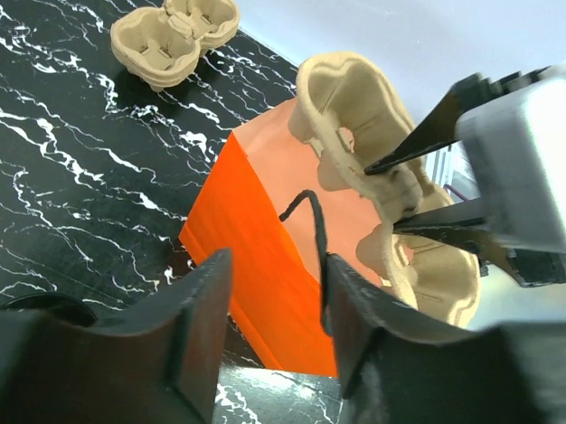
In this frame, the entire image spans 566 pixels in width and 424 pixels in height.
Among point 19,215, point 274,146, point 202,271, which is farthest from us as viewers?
point 19,215

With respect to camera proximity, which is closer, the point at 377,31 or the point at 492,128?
the point at 492,128

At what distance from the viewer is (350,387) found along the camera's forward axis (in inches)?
3.86

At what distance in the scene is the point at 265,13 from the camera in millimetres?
666

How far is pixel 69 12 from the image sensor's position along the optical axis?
0.525 m

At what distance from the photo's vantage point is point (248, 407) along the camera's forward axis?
0.432 m

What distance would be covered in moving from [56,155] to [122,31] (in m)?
0.189

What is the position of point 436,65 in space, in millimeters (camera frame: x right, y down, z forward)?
(284, -271, 647)

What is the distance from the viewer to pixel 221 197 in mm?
304

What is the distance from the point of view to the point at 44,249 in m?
0.405

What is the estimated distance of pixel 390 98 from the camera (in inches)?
10.37

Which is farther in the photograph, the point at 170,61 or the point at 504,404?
the point at 170,61

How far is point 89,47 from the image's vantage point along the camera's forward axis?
51.8cm

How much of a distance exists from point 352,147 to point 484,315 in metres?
0.540

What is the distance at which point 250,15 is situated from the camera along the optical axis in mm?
665

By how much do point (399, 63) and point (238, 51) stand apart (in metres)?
0.304

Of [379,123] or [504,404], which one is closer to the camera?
[504,404]

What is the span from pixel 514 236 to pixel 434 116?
0.302 feet

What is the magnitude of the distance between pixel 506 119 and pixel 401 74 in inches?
26.56

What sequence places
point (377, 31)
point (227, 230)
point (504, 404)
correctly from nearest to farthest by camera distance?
1. point (504, 404)
2. point (227, 230)
3. point (377, 31)

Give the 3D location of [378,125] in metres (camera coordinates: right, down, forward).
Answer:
(0.073, -0.066, 0.269)

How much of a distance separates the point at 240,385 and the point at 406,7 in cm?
63.3

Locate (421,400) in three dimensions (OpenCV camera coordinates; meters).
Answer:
(0.023, 0.031, 0.057)
